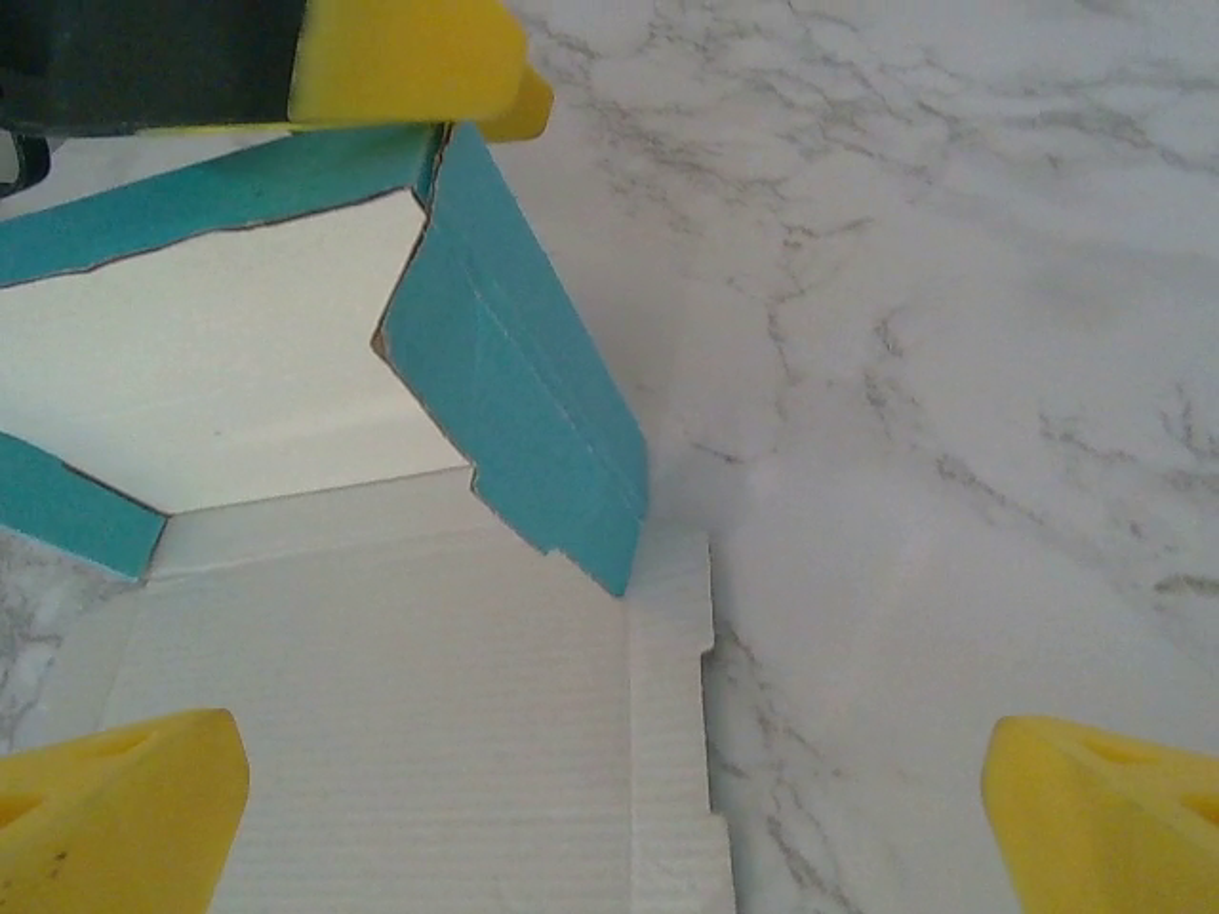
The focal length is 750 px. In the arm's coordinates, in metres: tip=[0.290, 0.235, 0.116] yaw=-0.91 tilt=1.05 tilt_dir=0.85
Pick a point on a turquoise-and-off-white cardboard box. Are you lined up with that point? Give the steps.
Turquoise-and-off-white cardboard box: at (515, 419)
Going straight down, the gripper lands at: (750, 848)
Gap right in the picture ~ -0.028 m
Gap up in the picture ~ 0.071 m
Picture right, in the arm's axes = (cos(yaw), sin(yaw)) = (cos(-0.91), sin(-0.91)) = (0.614, -0.790)
Picture up, in the arm's axes = (-sin(yaw), cos(yaw)) = (0.790, 0.614)
Move = gap right * picture right + gap up * picture up = -0.028 * (0.614, -0.790) + 0.071 * (0.790, 0.614) = (0.039, 0.066) m
New position = tip + move = (0.290, 0.235) + (0.039, 0.066) = (0.329, 0.301) m
Length of the move = sqrt(0.039**2 + 0.066**2) = 0.077 m
Lined up (within 0.02 m)? 0.077 >= 0.02, so no
